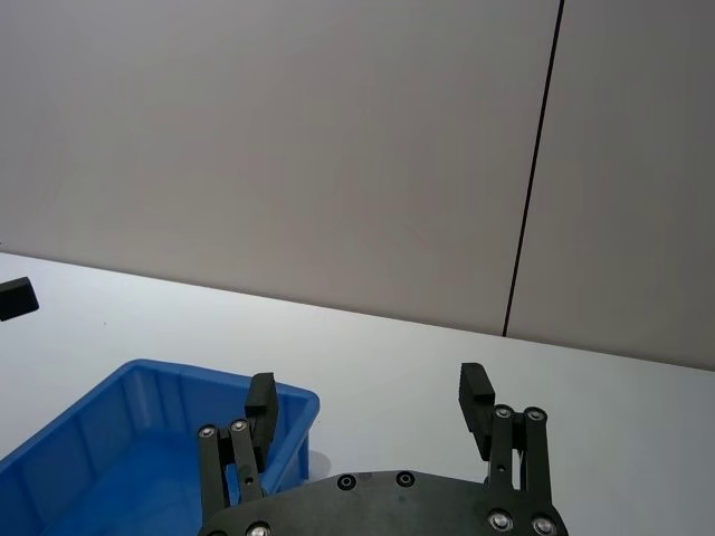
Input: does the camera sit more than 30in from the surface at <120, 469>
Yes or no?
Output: No.
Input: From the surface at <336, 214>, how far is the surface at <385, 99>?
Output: Best guess: 15.5cm.
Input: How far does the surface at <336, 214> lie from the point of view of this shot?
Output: It's 57.7cm away.
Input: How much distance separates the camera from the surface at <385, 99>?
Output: That's 50.5cm.
